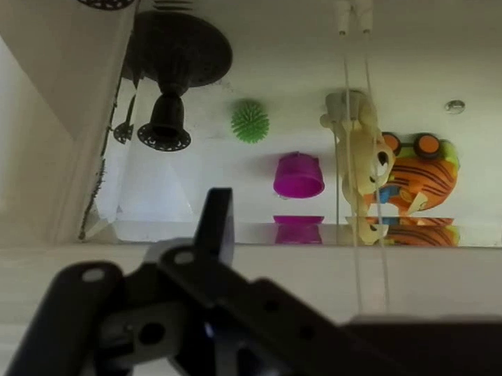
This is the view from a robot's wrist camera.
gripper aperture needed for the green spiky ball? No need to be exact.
I'd put it at 4cm.
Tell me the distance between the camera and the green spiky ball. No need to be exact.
Maybe 49cm.
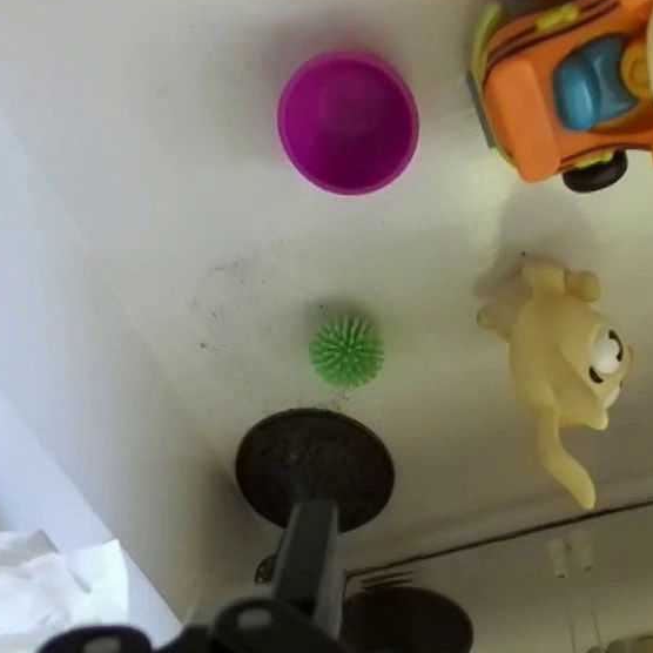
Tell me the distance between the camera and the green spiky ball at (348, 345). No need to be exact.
Maybe 43cm.
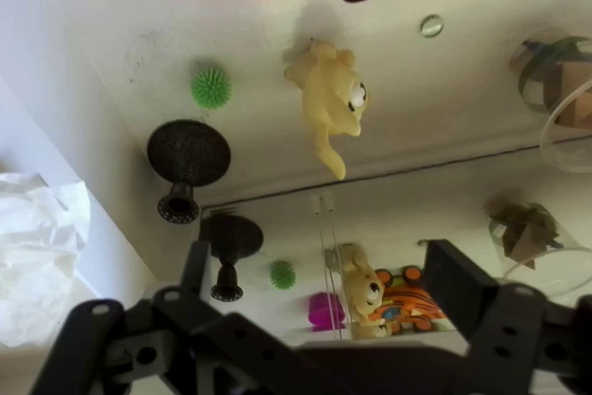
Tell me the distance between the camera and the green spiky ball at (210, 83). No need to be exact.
Maybe 36cm.
